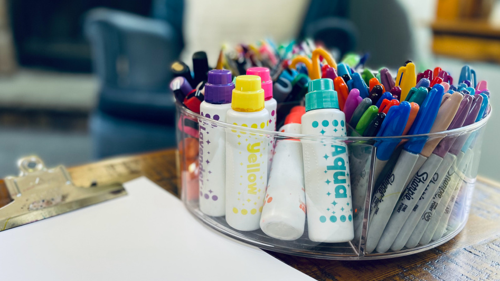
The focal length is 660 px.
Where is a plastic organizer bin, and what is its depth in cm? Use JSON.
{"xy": [360, 188], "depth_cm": 50.6}
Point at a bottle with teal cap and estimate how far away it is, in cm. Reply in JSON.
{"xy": [326, 166], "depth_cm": 50.6}
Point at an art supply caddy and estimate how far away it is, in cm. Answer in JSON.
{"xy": [328, 149], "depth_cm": 50.2}
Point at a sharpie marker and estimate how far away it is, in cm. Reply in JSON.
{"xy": [401, 170], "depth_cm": 49.6}
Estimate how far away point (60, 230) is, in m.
0.569
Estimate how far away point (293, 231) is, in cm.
51.9
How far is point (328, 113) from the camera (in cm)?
50.3
